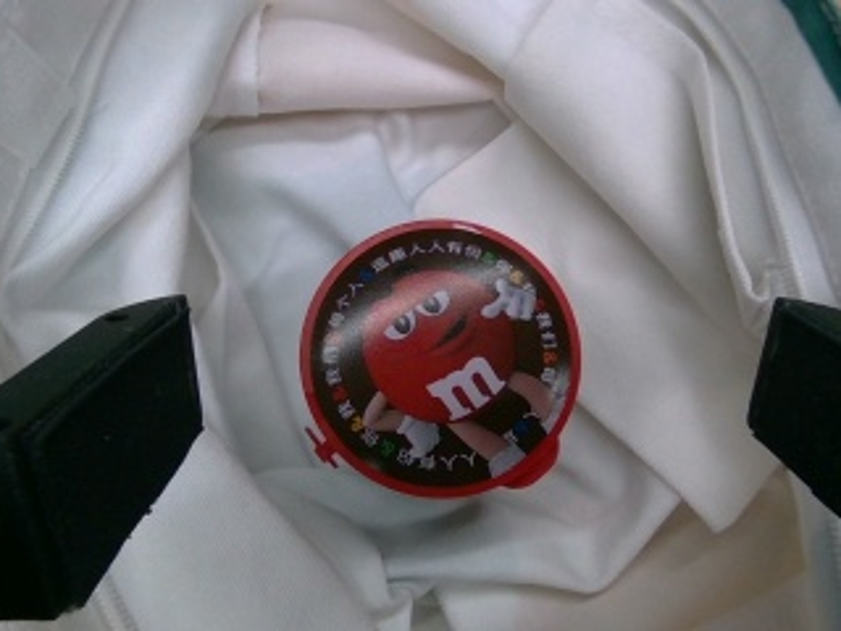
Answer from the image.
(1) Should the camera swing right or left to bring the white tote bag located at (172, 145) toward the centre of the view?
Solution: left
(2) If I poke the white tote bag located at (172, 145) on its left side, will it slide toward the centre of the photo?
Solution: yes
